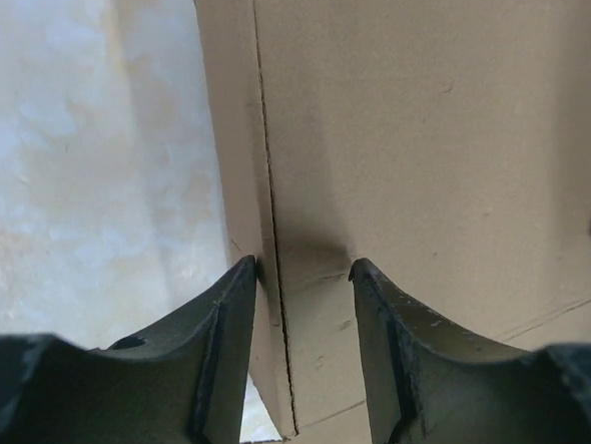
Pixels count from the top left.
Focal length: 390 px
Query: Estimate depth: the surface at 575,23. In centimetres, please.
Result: Approximately 17.0 cm.
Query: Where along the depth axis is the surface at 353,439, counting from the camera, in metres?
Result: 0.184 m or so.
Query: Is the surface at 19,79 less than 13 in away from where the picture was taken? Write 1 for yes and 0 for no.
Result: 1
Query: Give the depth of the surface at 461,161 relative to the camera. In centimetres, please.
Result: Estimated at 16.3 cm.
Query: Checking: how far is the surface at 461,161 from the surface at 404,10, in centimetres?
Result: Straight line: 6.6 cm.
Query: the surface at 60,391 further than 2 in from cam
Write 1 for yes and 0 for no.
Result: 0
